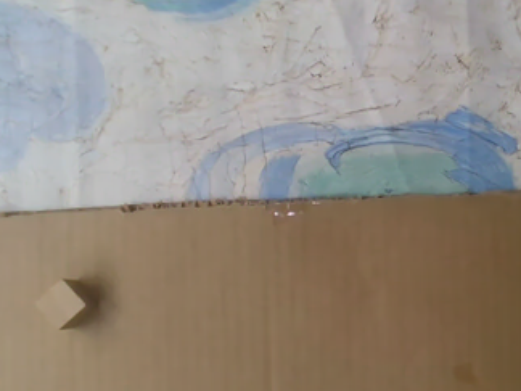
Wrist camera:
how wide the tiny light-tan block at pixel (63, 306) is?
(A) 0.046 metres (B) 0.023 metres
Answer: B
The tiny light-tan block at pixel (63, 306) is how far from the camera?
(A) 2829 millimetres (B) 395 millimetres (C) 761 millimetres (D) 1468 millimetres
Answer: B
